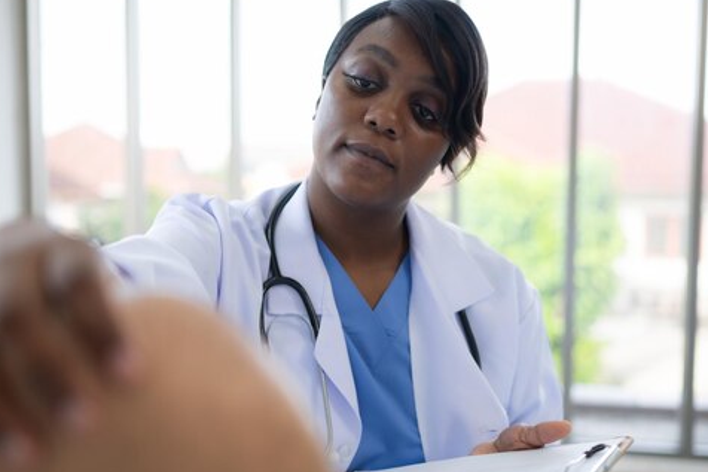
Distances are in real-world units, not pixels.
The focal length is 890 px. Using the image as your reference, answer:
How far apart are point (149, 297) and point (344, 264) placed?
75cm

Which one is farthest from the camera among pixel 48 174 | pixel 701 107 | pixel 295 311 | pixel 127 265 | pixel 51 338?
pixel 48 174

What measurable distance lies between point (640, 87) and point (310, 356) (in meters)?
2.07

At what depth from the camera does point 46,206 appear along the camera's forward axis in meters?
3.18

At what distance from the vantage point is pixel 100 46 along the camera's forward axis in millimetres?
3050

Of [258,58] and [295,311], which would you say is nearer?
[295,311]

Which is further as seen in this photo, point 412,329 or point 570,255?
point 570,255

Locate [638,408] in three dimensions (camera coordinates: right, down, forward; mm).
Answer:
(945, 572, 2931)

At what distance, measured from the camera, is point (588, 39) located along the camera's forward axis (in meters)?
2.72

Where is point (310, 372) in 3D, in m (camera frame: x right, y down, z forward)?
(-0.05, 0.15, 1.00)

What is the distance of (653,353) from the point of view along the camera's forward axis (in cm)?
283

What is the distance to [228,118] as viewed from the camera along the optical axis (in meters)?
2.94

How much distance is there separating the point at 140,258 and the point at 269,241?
26 centimetres

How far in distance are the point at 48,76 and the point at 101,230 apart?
1.83ft

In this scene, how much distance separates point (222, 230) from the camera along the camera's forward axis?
1036mm

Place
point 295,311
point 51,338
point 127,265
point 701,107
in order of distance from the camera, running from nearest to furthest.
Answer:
1. point 51,338
2. point 127,265
3. point 295,311
4. point 701,107

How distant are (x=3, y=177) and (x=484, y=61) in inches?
89.7

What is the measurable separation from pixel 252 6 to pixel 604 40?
1118 millimetres

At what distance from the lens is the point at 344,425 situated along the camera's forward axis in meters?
0.99

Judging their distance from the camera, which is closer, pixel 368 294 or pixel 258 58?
pixel 368 294

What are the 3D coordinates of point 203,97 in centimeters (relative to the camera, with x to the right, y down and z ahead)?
(-50, -46, 297)

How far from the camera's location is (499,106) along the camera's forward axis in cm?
280

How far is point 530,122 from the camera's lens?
2.80 m
